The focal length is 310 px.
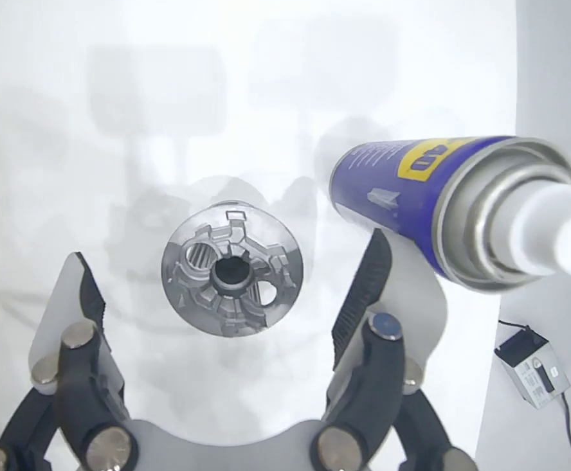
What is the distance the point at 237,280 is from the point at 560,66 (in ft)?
3.525

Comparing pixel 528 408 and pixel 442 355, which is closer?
pixel 442 355

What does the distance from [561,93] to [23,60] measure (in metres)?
1.106

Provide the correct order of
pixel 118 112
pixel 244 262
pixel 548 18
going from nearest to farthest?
pixel 244 262 → pixel 118 112 → pixel 548 18

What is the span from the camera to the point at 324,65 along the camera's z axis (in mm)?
158

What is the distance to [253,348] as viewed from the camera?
0.671ft

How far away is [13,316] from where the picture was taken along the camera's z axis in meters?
0.174

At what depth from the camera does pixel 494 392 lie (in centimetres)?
108.2

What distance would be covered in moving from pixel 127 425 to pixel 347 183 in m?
0.128

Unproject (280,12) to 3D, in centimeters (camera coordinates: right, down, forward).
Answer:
(-0.2, -10.8, 14.6)

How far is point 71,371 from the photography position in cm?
7.0

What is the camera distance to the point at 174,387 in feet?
0.672

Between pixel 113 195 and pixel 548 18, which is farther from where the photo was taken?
pixel 548 18

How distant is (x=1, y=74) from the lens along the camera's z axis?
13.2 cm

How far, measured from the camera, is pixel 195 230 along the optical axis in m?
0.103

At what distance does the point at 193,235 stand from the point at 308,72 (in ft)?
0.357

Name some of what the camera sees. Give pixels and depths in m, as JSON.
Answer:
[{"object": "white table", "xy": [31, 16], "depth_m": 0.127}, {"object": "blue spray can", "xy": [416, 184], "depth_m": 0.104}]

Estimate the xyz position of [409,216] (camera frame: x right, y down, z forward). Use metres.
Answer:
(0.040, -0.005, 0.105)
